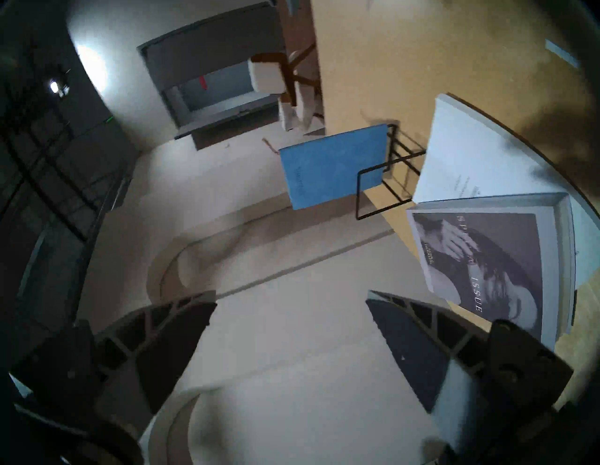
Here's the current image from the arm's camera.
- Tell me the distance from the camera to the blue book located at (331, 166). In metres, please. No need to be exact. Number only.
= 0.5
- From the camera's viewpoint, is the thick grey photo-cover book located at (507, 260) closer in than the surface at (252, 66)?
= yep
- Give me the depth of the large thin white book located at (470, 152). In metres, please. No need to be exact. Number only.
= 0.3
- how far away is the surface at (190, 251) from the camera in this shot
In metres, please. No need to be exact. Number only.
= 2.1
- Is the surface at (232, 420) nearer the camera than the surface at (220, 61) is?
= yep
- Camera-to-surface at (196, 70) range in metres? No need to be exact. Number only.
= 3.2
- How much distance lies between the surface at (455, 112) and the thick grey photo-cover book located at (507, 260), point to point in metres? No need to be exact. Number only.
= 0.2
- Which lies at a shorter distance from the camera: the surface at (455, 112) or the surface at (213, 263)?
= surface at (455, 112)
